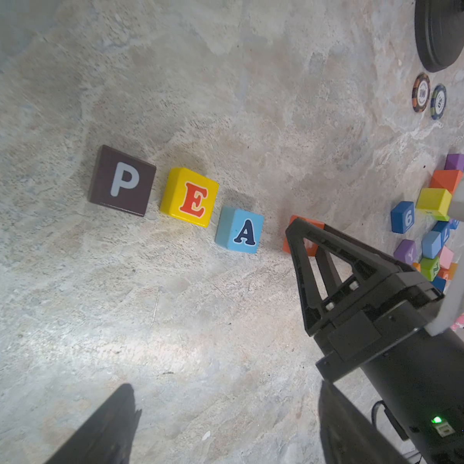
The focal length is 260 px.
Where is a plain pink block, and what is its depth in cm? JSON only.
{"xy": [447, 255], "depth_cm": 43.9}
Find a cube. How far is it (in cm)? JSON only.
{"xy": [241, 224], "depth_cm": 18.7}
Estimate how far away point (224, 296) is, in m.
0.214
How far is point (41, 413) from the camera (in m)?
0.155
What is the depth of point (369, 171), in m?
0.293
